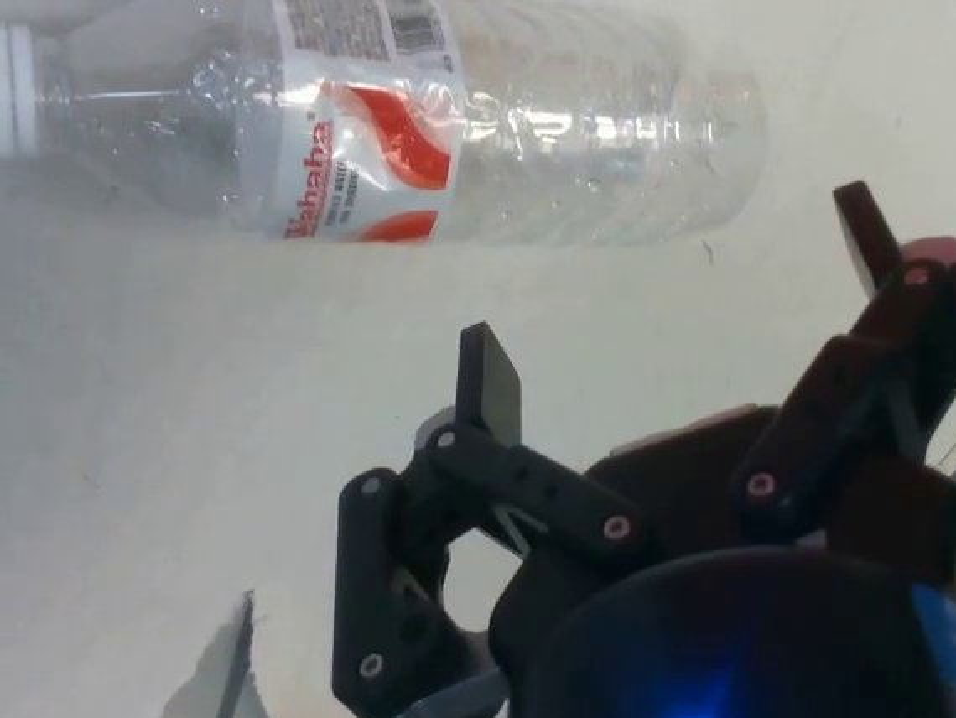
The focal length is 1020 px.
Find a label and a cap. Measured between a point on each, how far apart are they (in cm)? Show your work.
Label: at (374, 96), depth ≈ 26.1 cm
Cap: at (24, 141), depth ≈ 25.0 cm
Offset in the image plane ≈ 8.5 cm
Depth offset = 26.1 - 25.0 = 1.1 cm
Straight-line distance = √(offset in the image plane² + depth offset²) = √(8.5² + 1.1²) = 8.6 cm
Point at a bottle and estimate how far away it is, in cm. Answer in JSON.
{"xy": [353, 121], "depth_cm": 26.1}
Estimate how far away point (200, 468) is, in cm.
41.2
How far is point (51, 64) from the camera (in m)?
0.247
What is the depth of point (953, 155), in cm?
43.8
